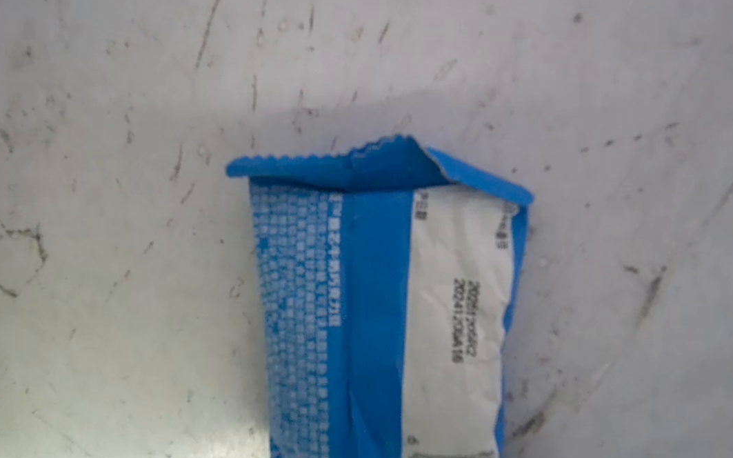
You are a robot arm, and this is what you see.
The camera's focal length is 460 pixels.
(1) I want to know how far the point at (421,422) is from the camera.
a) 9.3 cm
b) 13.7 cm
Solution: a
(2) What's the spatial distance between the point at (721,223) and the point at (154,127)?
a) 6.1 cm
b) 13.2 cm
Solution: b
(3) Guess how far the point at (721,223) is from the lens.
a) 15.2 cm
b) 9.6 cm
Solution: b
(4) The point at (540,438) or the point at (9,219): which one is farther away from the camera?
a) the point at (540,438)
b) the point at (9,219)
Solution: b
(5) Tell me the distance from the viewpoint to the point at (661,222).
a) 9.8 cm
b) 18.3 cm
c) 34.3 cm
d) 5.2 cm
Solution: a
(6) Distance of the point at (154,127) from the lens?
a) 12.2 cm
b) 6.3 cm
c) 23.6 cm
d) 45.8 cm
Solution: a
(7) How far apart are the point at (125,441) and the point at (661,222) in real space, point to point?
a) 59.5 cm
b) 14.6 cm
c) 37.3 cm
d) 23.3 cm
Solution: b
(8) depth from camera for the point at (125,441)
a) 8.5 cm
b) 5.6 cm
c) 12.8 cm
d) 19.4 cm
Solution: c
